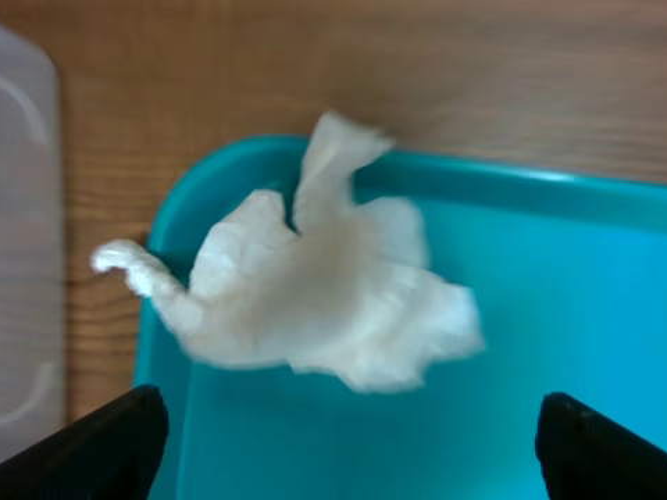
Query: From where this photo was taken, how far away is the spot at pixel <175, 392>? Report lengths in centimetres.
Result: 18.6 centimeters
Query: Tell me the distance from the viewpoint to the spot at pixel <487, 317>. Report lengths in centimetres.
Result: 17.0 centimeters
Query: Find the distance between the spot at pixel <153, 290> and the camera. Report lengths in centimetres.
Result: 15.6 centimeters
